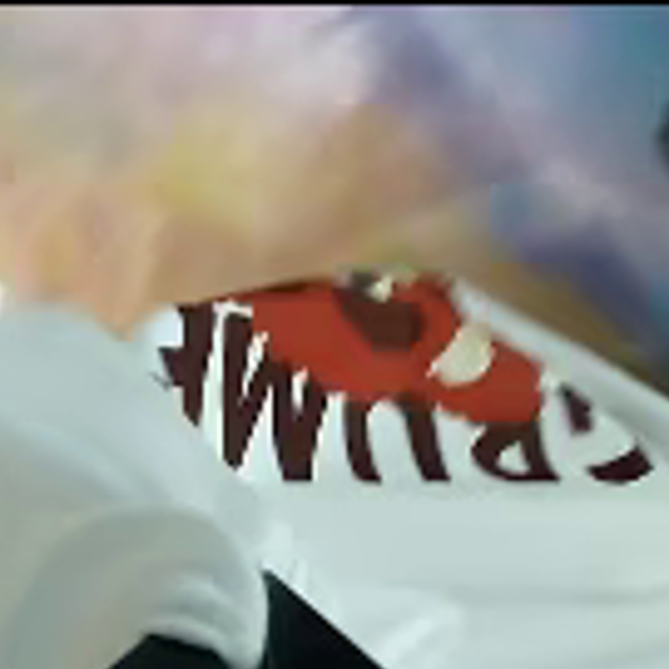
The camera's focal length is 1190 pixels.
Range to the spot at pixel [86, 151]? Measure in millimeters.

Roughly 572 mm.

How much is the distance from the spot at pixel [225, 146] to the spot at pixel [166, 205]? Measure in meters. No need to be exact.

Looks like 0.06 m.

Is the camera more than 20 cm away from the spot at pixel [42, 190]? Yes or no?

Yes

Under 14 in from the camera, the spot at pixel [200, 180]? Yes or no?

No

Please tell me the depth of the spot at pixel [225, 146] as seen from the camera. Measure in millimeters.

647 mm from the camera.

